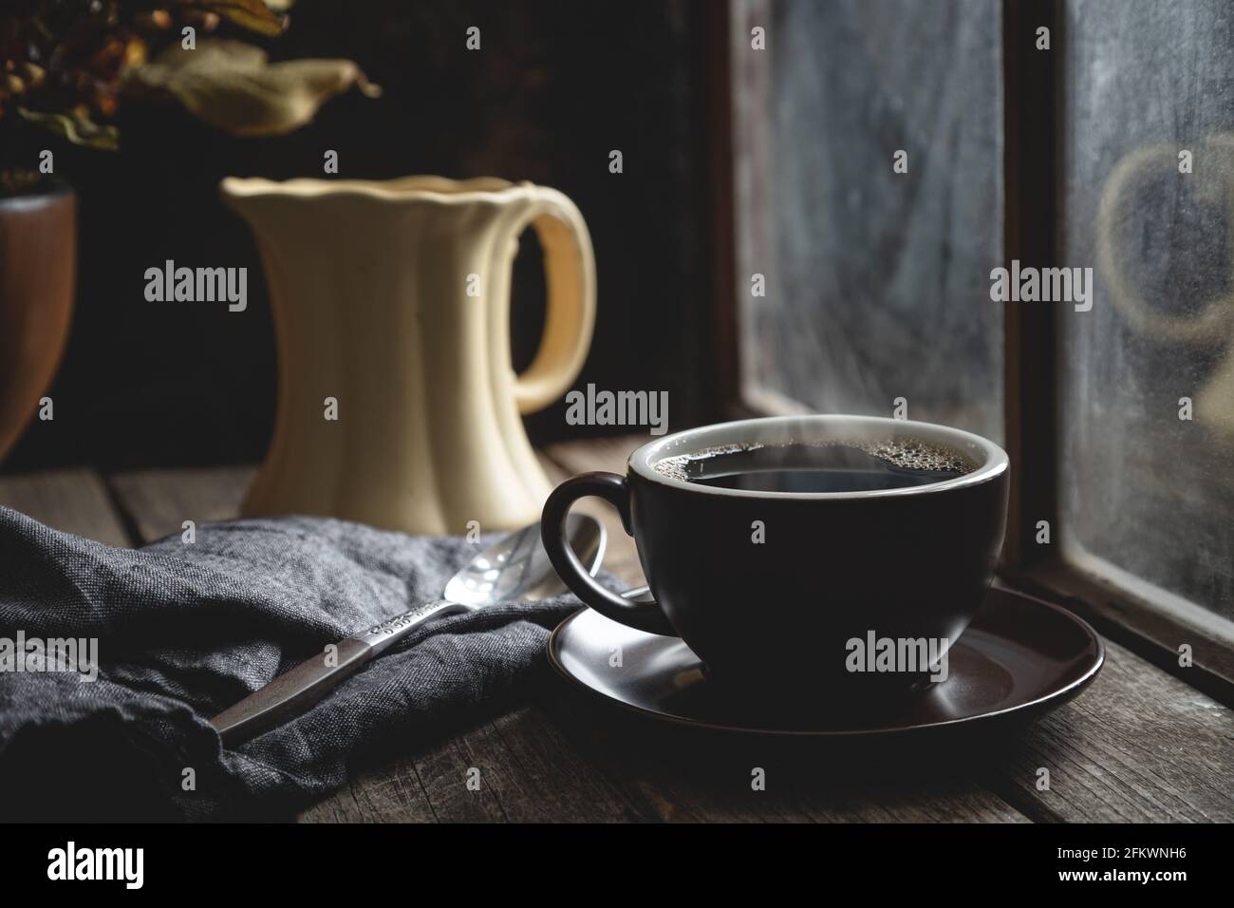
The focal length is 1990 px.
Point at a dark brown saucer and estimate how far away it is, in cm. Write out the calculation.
Location: (973, 692)
Opposite edges: (572, 682), (1096, 672)
Apparent span = √((1096 − 572)² + (682 − 672)²) = 524 px
True span ≈ 14.6 cm
Depth = focal length × true span ÷ apparent span = 1990 × 14.6 ÷ 524 = 55.4 cm
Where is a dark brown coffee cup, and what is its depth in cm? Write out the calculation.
Location: (797, 553)
Opposite edges: (550, 556), (1000, 545)
Apparent span = √((1000 − 550)² + (556 − 545)²) = 450 px
True span ≈ 11.9 cm
Depth = focal length × true span ÷ apparent span = 1990 × 11.9 ÷ 450 = 52.6 cm
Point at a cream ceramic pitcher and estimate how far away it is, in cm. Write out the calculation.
Location: (411, 348)
Opposite edges: (407, 529), (415, 177)
Apparent span = √((415 − 407)² + (529 − 177)²) = 352 px
True span ≈ 13.6 cm
Depth = focal length × true span ÷ apparent span = 1990 × 13.6 ÷ 352 = 76.9 cm
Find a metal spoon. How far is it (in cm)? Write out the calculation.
Location: (461, 592)
Opposite edges: (217, 729), (599, 525)
Apparent span = √((599 − 217)² + (729 − 525)²) = 433 px
True span ≈ 13.4 cm
Depth = focal length × true span ÷ apparent span = 1990 × 13.4 ÷ 433 = 61.6 cm
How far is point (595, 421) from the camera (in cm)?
98.0
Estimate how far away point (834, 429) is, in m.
0.59
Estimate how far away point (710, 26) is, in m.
0.94
